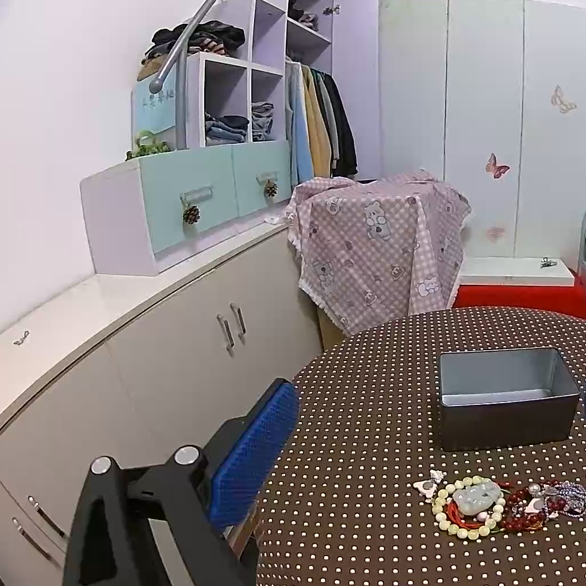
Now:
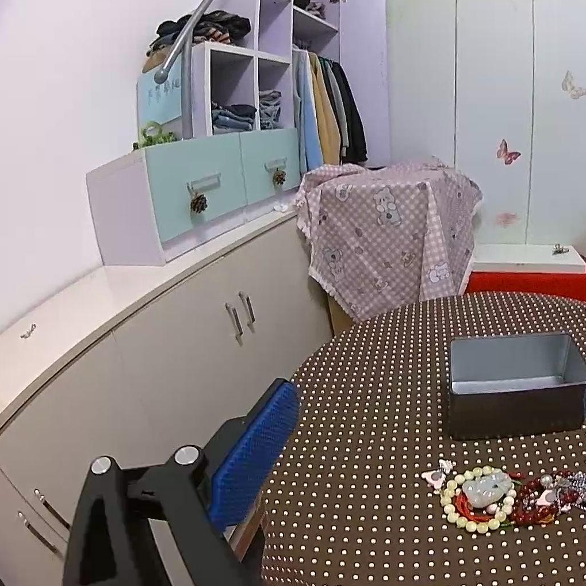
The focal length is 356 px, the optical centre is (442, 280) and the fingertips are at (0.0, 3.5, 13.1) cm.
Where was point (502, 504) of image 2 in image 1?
[491, 512]
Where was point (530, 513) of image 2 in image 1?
[519, 520]
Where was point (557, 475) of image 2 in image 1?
[545, 484]
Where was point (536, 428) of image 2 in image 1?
[524, 439]
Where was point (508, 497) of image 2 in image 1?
[497, 505]
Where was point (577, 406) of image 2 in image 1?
[564, 417]
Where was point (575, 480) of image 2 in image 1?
[562, 488]
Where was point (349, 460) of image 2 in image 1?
[342, 471]
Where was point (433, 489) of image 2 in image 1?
[425, 498]
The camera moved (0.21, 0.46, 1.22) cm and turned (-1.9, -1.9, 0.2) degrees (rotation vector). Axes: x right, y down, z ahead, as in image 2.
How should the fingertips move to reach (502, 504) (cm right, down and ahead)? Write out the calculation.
Same point in image 1: (491, 512)
Lens distortion: too large to triangulate
Depth by eye ≈ 24.9 cm
Right of the camera ≈ 5.0 cm
Down from the camera ≈ 18.6 cm
From the fingertips = (right, down, depth) − fingertips = (5.0, 18.6, 24.9) − (0.0, 3.5, 13.1) = (5.0, 15.1, 11.8) cm
Between the fingers? no
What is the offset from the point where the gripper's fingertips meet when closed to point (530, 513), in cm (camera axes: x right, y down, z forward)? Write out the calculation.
Same point in image 1: (519, 520)
Lens distortion: too large to triangulate
Depth by eye ≈ 24.0 cm
Right of the camera ≈ 7.2 cm
Down from the camera ≈ 19.1 cm
From the fingertips = (right, down, depth) − fingertips = (7.2, 19.1, 24.0) − (0.0, 3.5, 13.1) = (7.2, 15.6, 10.9) cm
Between the fingers? no
